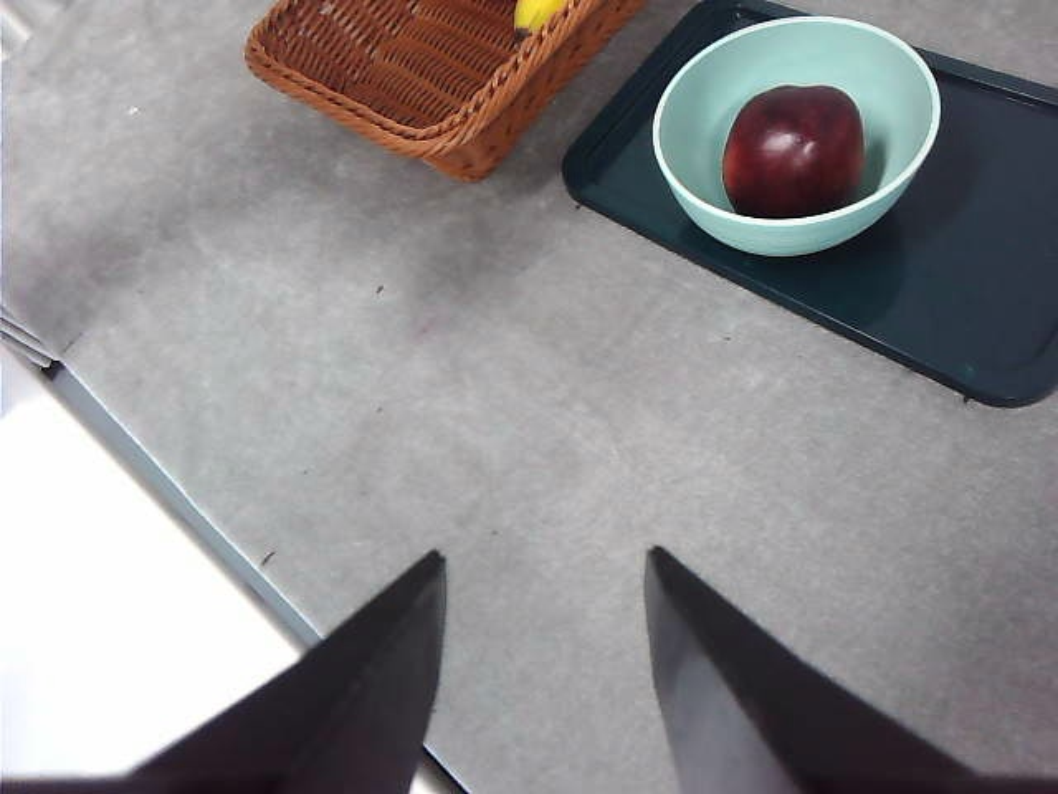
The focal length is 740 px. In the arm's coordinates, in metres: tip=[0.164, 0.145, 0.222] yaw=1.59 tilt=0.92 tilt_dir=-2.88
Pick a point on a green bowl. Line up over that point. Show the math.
Green bowl: at (698, 136)
Where the gripper would land: (694, 716)
Gap right in the picture ≈ 0.031 m
Gap up in the picture ≈ 0.260 m
Picture right, in the arm's axes = (cos(yaw), sin(yaw)) = (cos(1.59), sin(1.59)) = (-0.019, 1.000)
Picture up, in the arm's axes = (-sin(yaw), cos(yaw)) = (-1.000, -0.019)
Move = gap right · picture right + gap up · picture up = 0.031 · (-0.019, 1.000) + 0.260 · (-1.000, -0.019) = (-0.261, 0.026) m
New position = tip + move = (0.164, 0.145) + (-0.261, 0.026) = (-0.097, 0.171) m
Length of the move = √((-0.261)² + 0.026²) = 0.262 m
Already lined up (within 0.02 m)? 0.262 ≥ 0.02, so no
